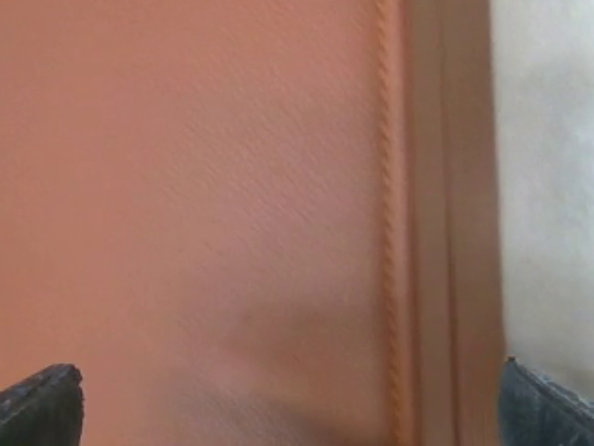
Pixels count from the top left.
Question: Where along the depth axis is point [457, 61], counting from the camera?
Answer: 7.9 inches

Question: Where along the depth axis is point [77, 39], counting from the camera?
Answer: 8.4 inches

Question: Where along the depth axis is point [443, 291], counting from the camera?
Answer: 7.2 inches

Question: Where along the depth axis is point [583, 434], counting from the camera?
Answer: 4.1 inches

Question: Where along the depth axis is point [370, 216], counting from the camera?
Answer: 6.6 inches

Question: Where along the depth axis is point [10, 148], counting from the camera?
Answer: 8.8 inches

